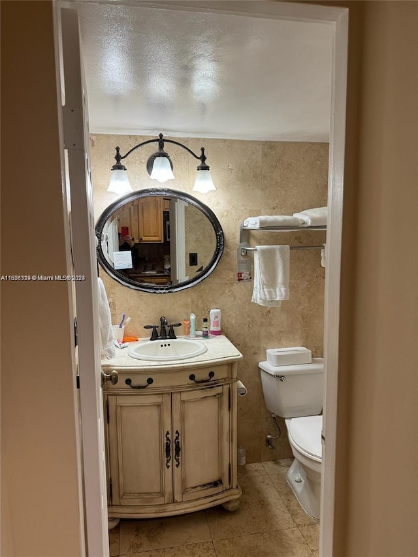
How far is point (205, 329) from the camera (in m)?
2.463
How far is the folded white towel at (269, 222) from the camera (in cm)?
237.3
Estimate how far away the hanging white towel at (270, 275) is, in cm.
242.8
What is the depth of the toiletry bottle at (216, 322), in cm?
248.2
